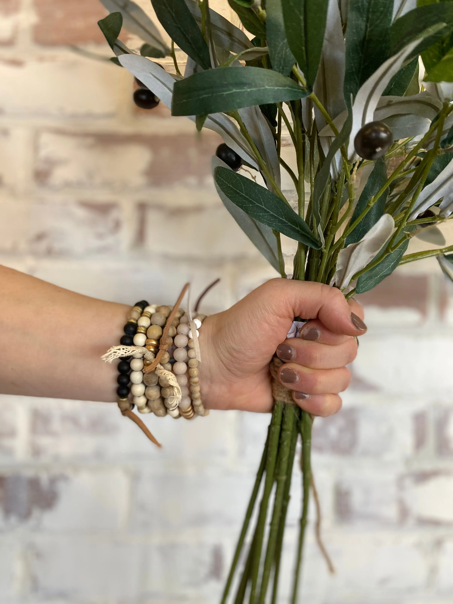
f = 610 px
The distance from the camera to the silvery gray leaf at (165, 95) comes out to 37 centimeters.
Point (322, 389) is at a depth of 45 centimeters.
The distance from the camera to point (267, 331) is 43 centimeters.
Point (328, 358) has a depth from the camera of 45 centimeters.
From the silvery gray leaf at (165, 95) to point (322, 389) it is 23 centimeters.
